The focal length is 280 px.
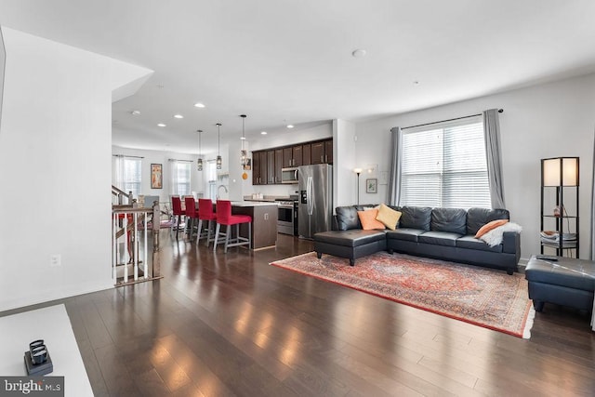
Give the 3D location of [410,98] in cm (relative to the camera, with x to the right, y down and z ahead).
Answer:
(193, -171, 473)

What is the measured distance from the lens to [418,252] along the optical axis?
4.59 meters

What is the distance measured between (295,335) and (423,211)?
151 inches

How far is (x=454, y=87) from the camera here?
13.9ft

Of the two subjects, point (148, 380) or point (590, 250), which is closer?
point (148, 380)

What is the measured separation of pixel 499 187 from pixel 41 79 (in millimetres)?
6242

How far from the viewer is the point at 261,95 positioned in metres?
4.59

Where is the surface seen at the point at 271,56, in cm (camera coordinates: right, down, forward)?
(-31, -167, 325)

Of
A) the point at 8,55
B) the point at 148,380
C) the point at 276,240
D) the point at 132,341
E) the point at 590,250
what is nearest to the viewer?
the point at 148,380

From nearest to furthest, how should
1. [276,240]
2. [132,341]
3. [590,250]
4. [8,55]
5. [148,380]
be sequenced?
[148,380] < [132,341] < [8,55] < [590,250] < [276,240]

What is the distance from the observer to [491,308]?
2746 millimetres

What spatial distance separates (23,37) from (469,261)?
6.05m

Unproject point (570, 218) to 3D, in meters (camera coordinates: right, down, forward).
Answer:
(3.91, 0.29, 3.98)

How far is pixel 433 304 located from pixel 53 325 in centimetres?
342

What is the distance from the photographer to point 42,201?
288 cm

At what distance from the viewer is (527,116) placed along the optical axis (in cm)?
429

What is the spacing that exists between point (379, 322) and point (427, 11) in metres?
2.78

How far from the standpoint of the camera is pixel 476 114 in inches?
187

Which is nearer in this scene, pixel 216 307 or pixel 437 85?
pixel 216 307

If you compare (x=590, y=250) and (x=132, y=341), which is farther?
(x=590, y=250)

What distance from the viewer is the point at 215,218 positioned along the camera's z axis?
5461mm

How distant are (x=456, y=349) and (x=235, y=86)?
412cm

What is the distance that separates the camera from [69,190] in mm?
3020
